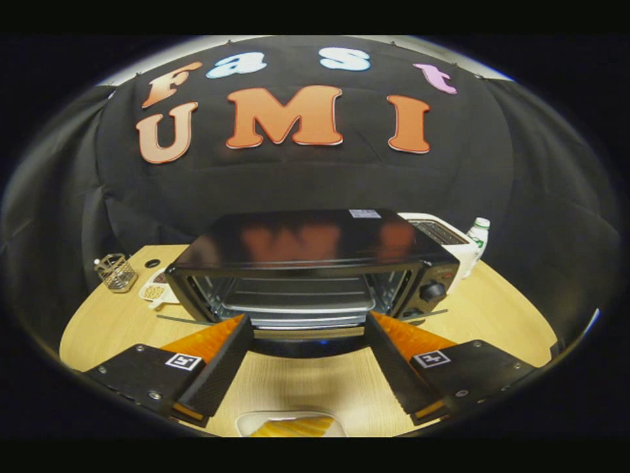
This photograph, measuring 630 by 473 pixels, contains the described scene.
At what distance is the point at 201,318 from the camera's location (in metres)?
0.274

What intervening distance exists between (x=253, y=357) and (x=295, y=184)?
62.1cm

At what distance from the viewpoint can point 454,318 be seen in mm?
366

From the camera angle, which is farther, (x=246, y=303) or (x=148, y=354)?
(x=246, y=303)

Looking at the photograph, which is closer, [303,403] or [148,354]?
[148,354]

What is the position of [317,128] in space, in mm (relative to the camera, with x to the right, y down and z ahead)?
(12, -406, 623)

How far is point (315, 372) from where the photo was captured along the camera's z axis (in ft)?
0.865

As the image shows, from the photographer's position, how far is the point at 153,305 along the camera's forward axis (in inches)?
14.72

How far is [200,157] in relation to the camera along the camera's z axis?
66.6cm

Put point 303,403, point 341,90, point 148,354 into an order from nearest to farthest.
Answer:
point 148,354, point 303,403, point 341,90

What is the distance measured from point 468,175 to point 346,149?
0.540 metres

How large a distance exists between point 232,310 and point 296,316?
0.112m

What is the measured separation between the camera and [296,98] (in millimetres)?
566

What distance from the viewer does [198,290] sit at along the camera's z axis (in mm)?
264

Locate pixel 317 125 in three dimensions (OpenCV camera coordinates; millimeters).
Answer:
(10, -419, 617)

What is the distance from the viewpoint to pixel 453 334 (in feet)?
1.059

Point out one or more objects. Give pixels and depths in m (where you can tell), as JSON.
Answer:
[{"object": "toaster oven", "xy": [314, 269], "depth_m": 0.243}, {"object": "wooden table", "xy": [100, 328]}, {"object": "food", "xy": [293, 427]}]

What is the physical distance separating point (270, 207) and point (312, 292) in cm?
48.3
